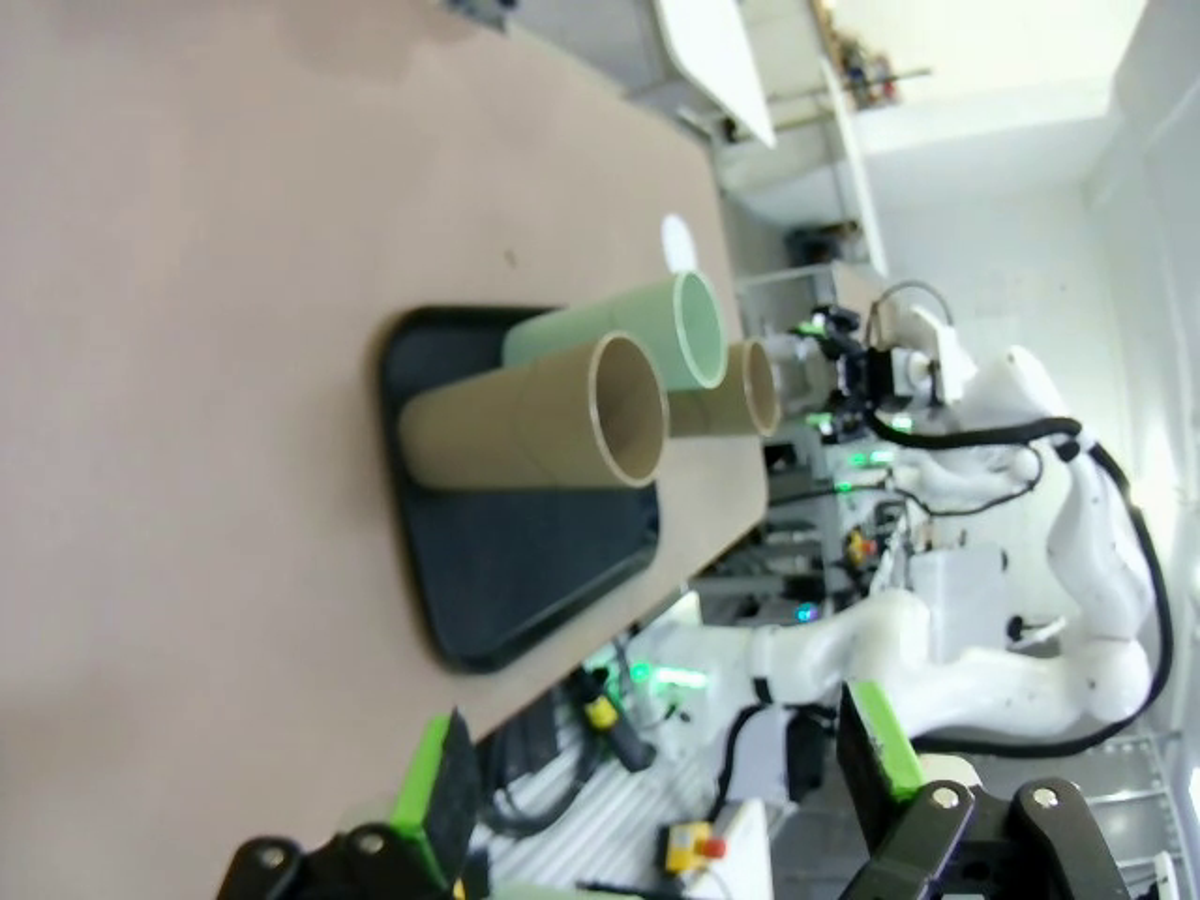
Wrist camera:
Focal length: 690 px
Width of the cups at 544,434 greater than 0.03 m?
Yep
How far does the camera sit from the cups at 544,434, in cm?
36.2
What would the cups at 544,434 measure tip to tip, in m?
0.170
